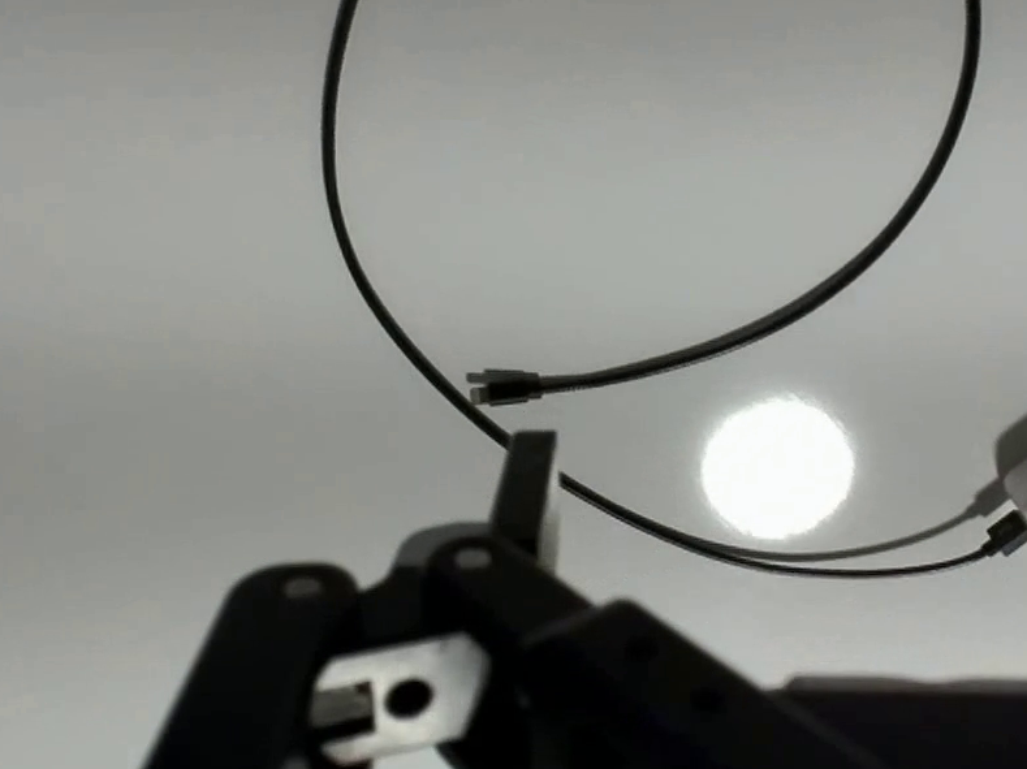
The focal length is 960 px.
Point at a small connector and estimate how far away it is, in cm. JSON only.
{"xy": [506, 387], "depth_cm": 35.2}
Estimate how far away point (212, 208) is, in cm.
32.3
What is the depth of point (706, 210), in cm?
33.5
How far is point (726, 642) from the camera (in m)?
0.42
